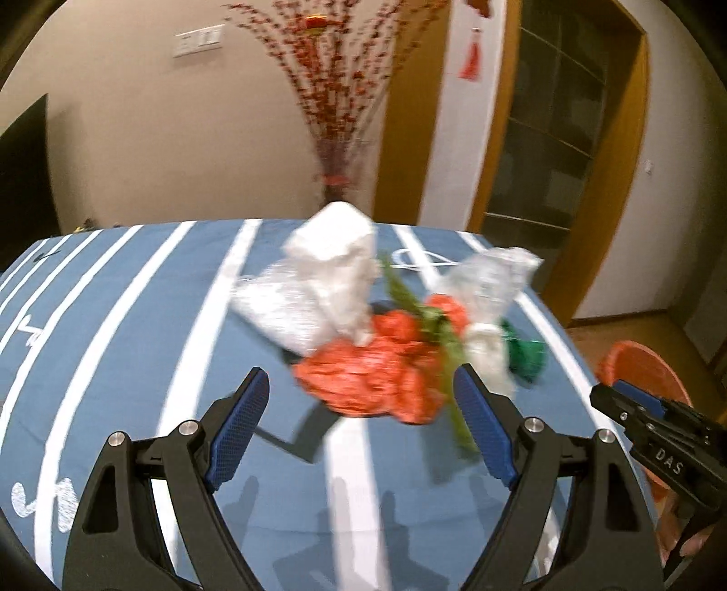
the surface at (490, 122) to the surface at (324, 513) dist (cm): 102.9
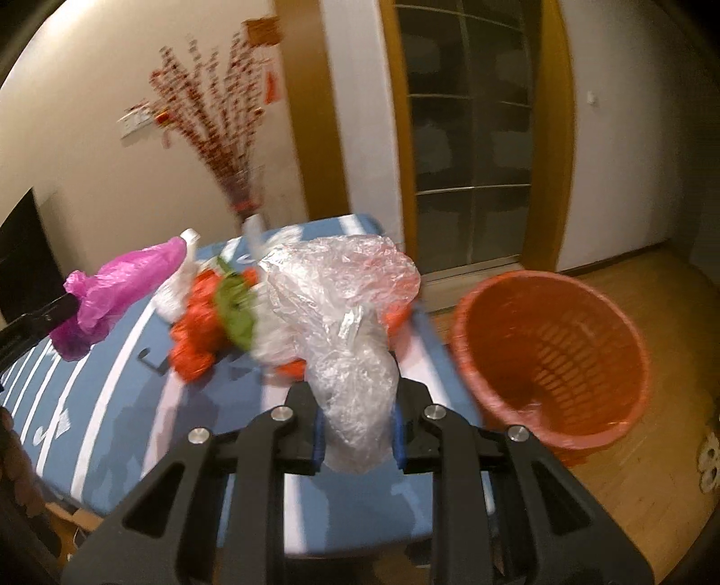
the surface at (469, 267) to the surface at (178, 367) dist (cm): 169.3
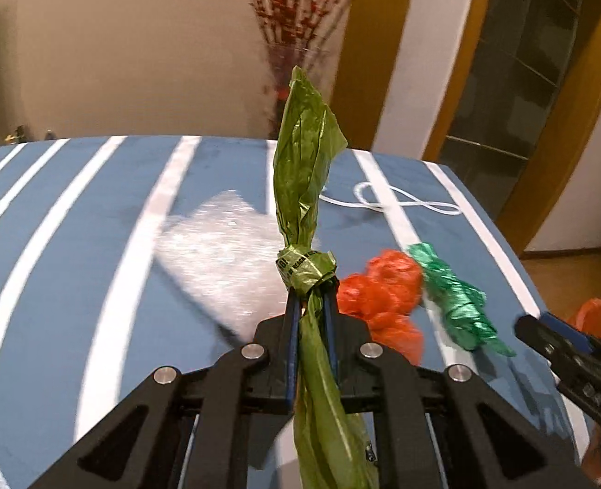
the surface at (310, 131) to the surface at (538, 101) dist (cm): 169.3
